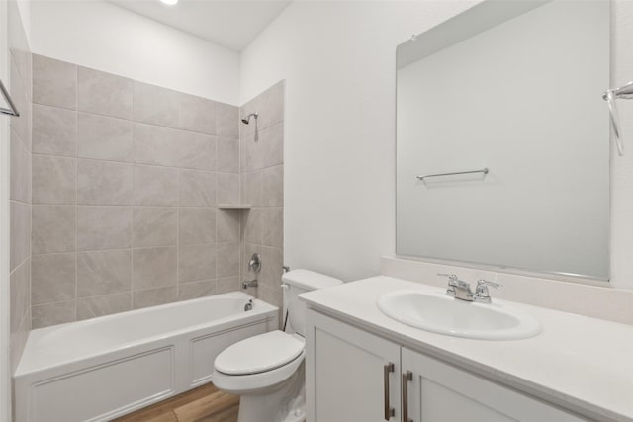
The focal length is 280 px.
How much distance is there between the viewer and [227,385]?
133cm

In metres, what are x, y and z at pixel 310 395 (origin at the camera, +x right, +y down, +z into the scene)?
(-0.03, 0.72, 1.08)

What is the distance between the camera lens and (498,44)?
109cm

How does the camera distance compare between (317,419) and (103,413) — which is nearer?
(317,419)

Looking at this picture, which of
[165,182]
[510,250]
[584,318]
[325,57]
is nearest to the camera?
[584,318]

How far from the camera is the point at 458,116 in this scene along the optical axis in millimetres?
1210

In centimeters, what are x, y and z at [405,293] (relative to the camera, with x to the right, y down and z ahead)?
(35, 32, 109)

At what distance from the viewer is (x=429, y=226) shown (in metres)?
1.28

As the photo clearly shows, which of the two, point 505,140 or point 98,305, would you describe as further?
point 98,305

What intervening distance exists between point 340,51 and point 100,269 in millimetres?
2254

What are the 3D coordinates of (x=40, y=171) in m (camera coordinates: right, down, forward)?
(-1.82, -0.26, 1.82)

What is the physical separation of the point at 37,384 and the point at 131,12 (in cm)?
255

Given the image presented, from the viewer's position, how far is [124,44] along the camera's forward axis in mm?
2143

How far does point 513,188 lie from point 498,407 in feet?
2.50

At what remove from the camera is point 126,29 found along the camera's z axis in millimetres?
2145

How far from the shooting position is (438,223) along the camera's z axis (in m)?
1.26

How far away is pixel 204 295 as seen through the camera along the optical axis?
2518mm

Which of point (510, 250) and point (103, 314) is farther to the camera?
point (103, 314)

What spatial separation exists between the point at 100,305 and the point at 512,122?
108 inches

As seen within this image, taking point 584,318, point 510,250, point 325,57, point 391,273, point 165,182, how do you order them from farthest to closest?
point 165,182, point 325,57, point 391,273, point 510,250, point 584,318

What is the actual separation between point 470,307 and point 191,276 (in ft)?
7.26

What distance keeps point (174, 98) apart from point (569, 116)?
259cm

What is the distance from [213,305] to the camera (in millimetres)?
2486
